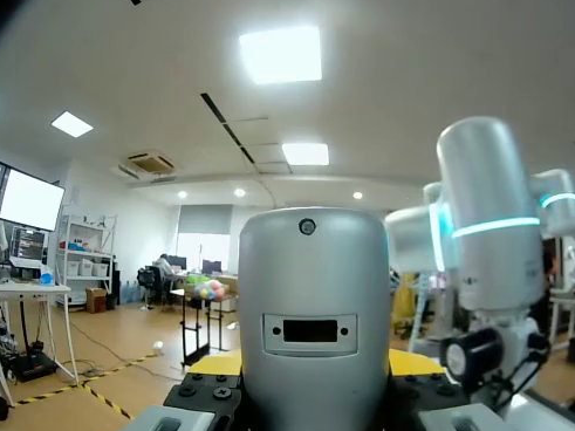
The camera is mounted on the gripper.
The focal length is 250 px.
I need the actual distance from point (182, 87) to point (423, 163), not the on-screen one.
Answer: Roughly 3.250m.
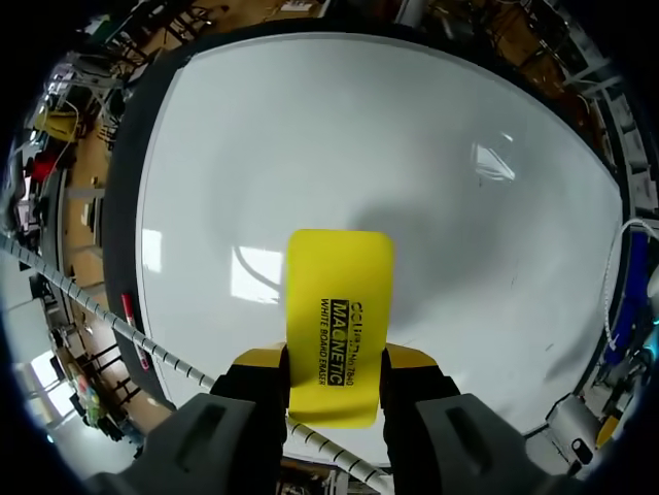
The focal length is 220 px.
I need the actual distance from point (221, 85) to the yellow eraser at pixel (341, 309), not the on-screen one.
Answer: Roughly 0.264m.
